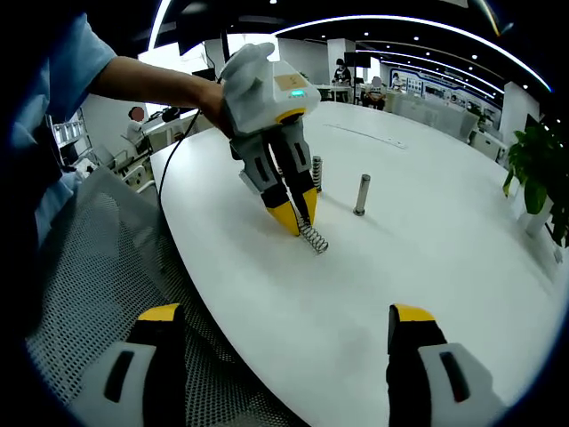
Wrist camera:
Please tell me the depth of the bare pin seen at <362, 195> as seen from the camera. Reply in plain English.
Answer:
From the lens, the bare pin seen at <362, 195> is about 22.8 cm away.
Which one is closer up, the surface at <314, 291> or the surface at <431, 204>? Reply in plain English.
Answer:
Of the surface at <314, 291> and the surface at <431, 204>, the camera is closer to the surface at <314, 291>.
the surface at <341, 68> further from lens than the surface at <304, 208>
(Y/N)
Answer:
Y
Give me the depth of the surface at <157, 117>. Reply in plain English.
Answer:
Judging by eye, the surface at <157, 117> is 185.9 cm from the camera.
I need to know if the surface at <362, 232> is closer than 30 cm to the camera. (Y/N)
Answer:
Y
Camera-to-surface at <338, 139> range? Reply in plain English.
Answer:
The camera sees the surface at <338, 139> at a depth of 47.9 cm.
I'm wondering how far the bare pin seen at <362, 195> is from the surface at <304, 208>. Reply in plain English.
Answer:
The surface at <304, 208> and the bare pin seen at <362, 195> sit about 7.8 cm from each other.
